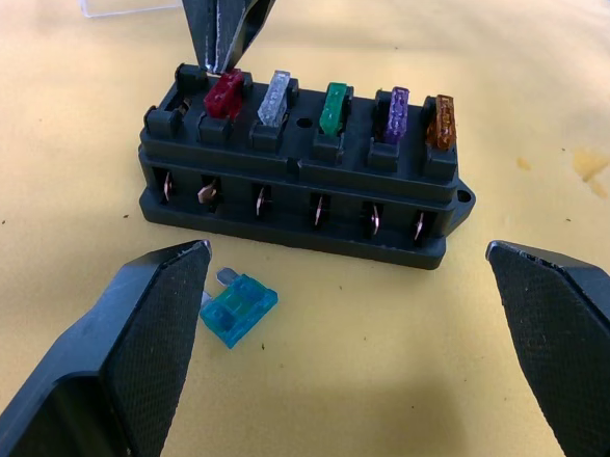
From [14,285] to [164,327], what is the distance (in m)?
0.07

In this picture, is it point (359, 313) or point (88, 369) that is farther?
point (359, 313)

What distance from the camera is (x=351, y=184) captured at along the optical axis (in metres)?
0.12

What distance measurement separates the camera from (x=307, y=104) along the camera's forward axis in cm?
13.0

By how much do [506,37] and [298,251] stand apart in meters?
0.18

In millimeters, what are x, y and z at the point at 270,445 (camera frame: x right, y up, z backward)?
(-8, -52, -98)

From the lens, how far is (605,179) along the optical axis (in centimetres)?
16.1

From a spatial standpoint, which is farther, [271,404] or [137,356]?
[271,404]

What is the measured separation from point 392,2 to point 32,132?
201mm

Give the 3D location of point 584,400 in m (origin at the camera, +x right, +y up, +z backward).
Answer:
(0.046, -0.028, -0.067)

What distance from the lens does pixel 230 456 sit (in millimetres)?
96

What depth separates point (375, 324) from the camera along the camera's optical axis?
0.12 m

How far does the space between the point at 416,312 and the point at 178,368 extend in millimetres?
72

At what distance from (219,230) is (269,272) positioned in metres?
0.02

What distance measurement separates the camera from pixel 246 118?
0.405 ft

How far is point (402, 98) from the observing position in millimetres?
121

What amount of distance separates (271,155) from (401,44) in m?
0.13

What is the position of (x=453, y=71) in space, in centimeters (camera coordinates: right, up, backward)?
(7.3, 7.7, -19.7)

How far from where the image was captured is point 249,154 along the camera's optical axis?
4.54 inches

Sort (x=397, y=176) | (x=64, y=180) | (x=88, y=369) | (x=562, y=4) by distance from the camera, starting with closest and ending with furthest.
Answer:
(x=88, y=369)
(x=397, y=176)
(x=64, y=180)
(x=562, y=4)

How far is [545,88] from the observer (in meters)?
0.20

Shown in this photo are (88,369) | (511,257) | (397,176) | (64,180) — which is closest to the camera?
(88,369)

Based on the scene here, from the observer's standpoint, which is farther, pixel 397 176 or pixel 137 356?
pixel 397 176
